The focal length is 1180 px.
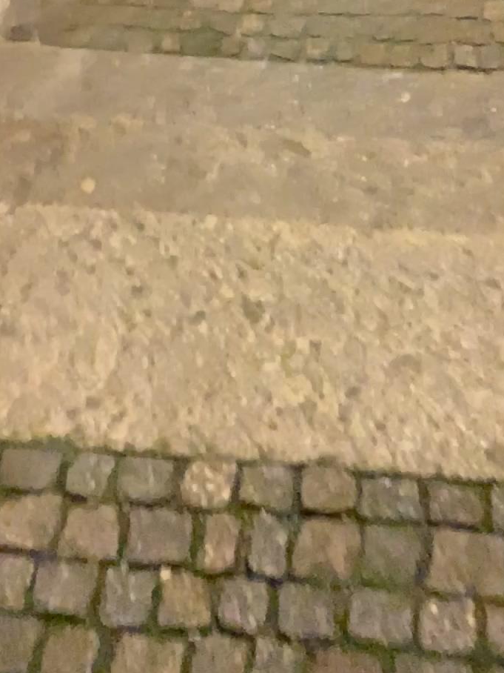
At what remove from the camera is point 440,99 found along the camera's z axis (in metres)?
2.16

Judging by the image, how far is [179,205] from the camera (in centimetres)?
176

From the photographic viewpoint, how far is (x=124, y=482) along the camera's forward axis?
53.3 inches

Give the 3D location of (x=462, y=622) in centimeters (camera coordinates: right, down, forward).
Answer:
(21, 28, 123)

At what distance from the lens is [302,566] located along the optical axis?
50.3 inches

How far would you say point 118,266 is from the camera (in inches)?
60.3

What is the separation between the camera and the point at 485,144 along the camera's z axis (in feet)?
6.49

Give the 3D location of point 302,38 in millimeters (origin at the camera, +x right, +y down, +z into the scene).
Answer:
(103, -619, 2418)

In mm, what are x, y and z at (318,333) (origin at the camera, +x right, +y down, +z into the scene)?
(81, -5, 1447)

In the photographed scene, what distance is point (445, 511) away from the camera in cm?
130

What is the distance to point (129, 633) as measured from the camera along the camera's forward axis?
4.09ft

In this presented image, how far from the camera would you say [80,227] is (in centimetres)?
158
